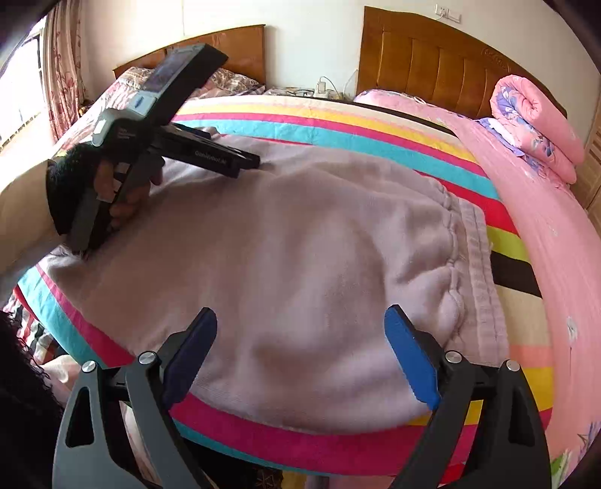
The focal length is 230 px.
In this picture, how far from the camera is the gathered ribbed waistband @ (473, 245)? 5.9 in from the camera.
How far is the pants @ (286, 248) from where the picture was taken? Approximately 6.0 in.
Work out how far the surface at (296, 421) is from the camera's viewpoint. 3.6 in or so.
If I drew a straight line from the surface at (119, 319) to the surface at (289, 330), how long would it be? 4.7 in
